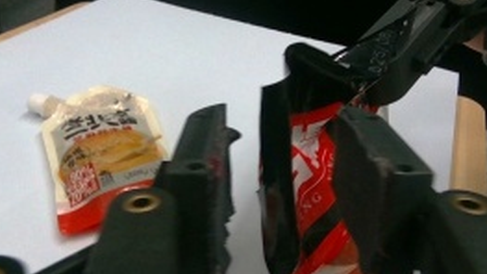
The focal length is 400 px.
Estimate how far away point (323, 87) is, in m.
0.120
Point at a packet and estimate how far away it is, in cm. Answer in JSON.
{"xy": [100, 126], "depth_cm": 33.3}
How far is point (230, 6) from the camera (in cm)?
129.6
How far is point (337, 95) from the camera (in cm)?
12.5
